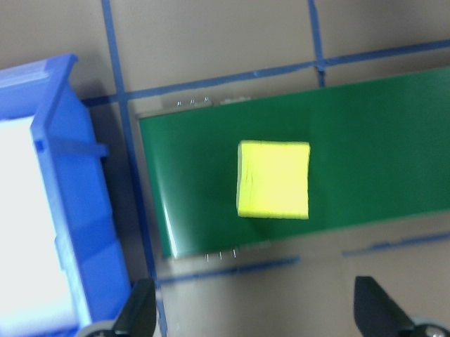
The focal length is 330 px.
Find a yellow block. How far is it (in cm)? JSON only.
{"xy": [273, 180], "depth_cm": 30.6}
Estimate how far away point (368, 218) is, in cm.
32.4
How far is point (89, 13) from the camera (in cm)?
39.5
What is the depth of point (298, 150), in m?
0.310
